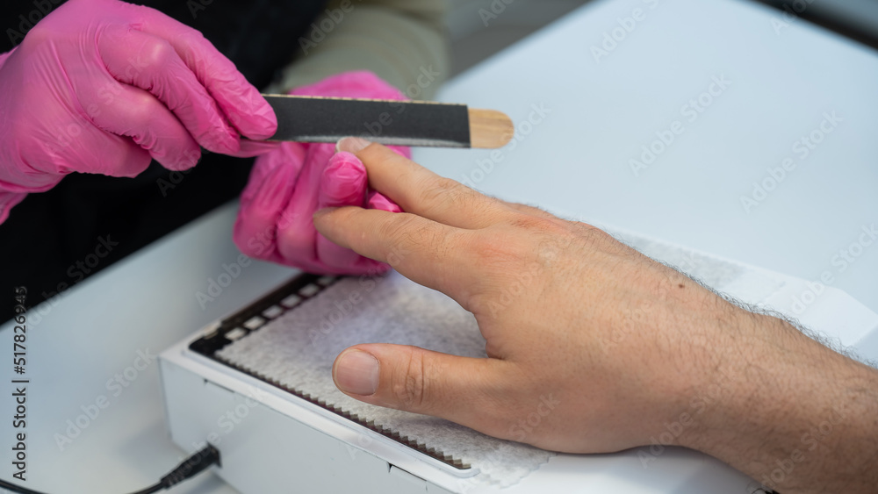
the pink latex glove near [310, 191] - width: 0.096 m
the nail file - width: 0.019 m
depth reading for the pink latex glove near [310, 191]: 0.416 m
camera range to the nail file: 0.388 m
